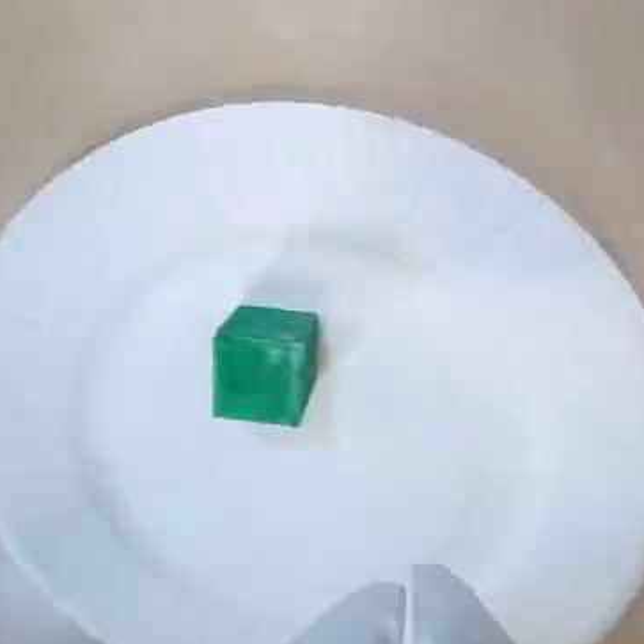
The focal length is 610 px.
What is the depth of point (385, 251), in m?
0.149
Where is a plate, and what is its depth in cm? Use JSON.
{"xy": [540, 389], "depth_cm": 15.7}
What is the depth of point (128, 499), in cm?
19.2
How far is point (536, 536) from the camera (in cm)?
17.6
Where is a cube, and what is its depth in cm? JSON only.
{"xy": [265, 366], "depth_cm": 14.1}
